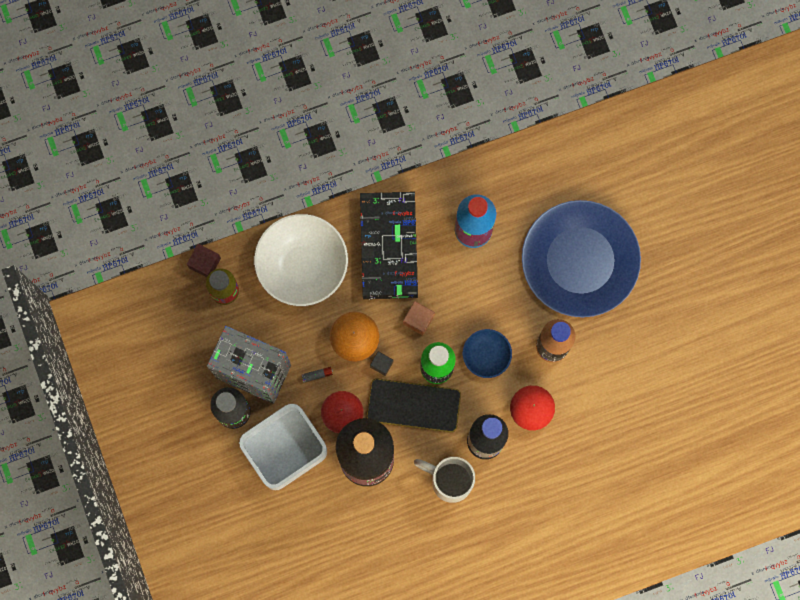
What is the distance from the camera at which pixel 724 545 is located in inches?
122.34

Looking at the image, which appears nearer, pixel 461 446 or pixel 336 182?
pixel 461 446

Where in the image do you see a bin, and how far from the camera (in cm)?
[283,447], 312.9 cm

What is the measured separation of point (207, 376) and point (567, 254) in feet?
2.053

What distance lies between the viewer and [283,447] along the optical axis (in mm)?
3129

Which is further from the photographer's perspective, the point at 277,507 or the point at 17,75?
the point at 17,75

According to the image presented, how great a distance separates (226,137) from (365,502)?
4.202ft

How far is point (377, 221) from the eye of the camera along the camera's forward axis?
3.153 meters

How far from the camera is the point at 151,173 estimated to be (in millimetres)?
4143

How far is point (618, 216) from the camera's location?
317.6 centimetres

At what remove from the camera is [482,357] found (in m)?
3.152

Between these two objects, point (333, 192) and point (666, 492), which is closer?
point (666, 492)

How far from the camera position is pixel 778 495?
3.121 meters

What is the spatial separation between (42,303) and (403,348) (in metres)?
0.588

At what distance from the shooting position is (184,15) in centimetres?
420.0

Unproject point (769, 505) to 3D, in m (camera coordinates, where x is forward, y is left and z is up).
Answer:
(3.118, -0.599, -0.333)

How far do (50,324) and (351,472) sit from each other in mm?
565

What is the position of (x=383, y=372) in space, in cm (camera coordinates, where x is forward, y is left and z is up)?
(311.9, 2.7, -11.7)
